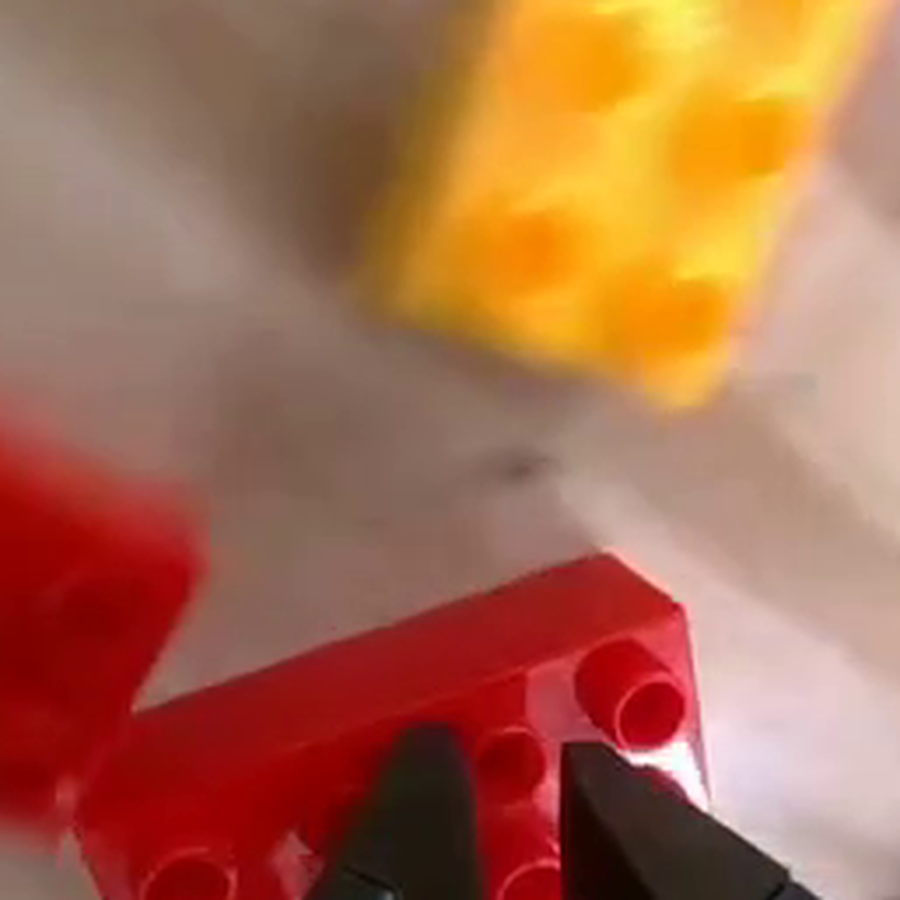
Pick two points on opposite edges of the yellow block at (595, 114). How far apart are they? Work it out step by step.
Actual size: about 3.2 cm
Endpoints: (472, 59), (792, 202)
Size in pixels = sqrt((792 - 472)^2 + (202 - 59)^2) = 350 px
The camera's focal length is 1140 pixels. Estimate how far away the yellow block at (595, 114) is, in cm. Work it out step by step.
Depth = focal length * actual size / size in pixels = 1140 * 3.2 / 350 = 10.4 cm
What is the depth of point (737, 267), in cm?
10.5
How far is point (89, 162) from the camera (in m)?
0.103
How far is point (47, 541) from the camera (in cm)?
9.2
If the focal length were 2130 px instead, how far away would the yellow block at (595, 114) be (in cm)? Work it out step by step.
Depth = focal length * actual size / size in pixels = 2130 * 3.2 / 350 = 19.5 cm
